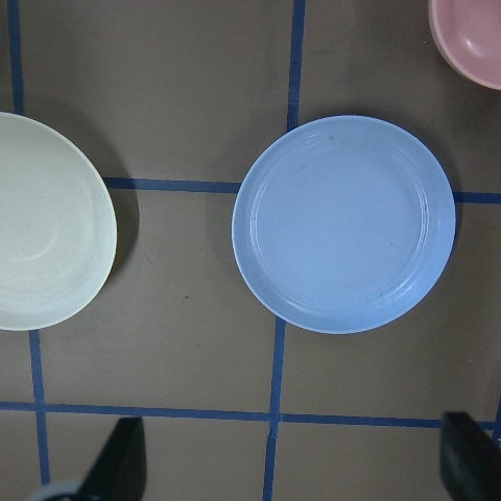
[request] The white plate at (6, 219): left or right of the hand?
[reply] Hmm, left.
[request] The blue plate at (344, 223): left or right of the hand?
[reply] Hmm, right.
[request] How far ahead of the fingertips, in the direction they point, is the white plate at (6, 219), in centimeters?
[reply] 30.1 cm in the pointing direction.
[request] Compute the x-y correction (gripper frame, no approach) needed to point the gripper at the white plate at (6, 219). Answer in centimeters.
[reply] The gripper should go 24.5 cm to the left and 6.0 cm up.
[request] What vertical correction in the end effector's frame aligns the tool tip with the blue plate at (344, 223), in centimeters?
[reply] The TCP, moving up or down in the gripper's own frame to center on the blue plate at (344, 223), needs to go 5.6 cm up.
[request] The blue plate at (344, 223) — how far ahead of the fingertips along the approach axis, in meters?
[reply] Roughly 0.299 m ahead of the tips.
